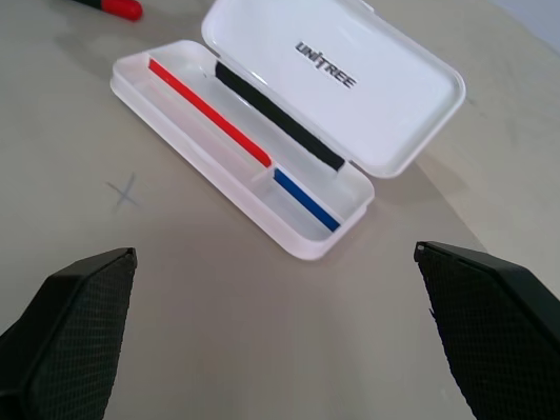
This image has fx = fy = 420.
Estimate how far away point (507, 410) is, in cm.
6.8
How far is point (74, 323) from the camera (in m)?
0.067
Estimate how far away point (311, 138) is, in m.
0.308
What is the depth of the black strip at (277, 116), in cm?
33.9
